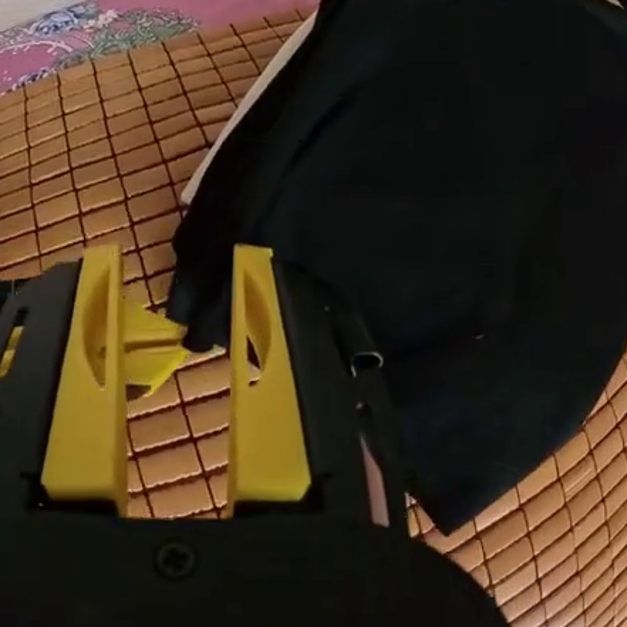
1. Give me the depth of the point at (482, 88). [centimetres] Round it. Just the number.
24
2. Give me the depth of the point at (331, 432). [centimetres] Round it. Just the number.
7
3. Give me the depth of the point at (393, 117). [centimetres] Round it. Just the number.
23
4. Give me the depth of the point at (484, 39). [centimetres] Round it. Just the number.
24
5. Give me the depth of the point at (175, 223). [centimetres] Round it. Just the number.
33
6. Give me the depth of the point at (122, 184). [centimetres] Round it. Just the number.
33
